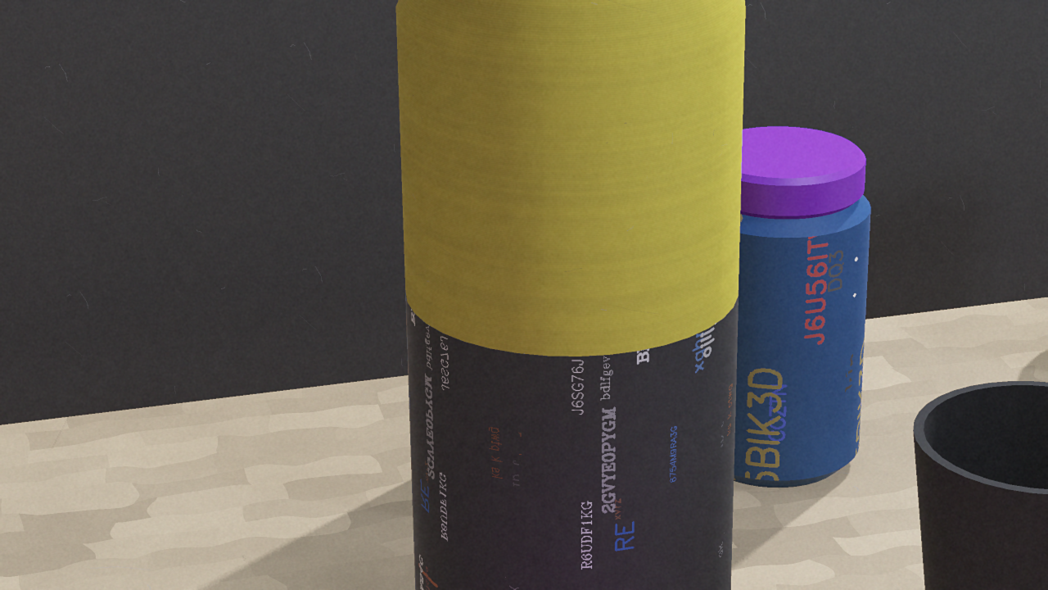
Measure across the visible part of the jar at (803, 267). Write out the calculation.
True span ≈ 12.7 cm
Edge pixels: (798, 485), (807, 129)
Span in the image = √((807 - 798)² + (485 - 129)²) = 356 px
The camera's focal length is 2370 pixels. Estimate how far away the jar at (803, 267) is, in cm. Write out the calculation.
Depth = focal length × true span / span in the image = 2370 × 12.7 / 356 = 84.5 cm
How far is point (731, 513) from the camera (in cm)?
64.4
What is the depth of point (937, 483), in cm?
67.1
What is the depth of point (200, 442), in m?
0.893
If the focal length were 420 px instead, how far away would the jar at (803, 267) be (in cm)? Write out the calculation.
Depth = focal length × true span / span in the image = 420 × 12.7 / 356 = 15.0 cm
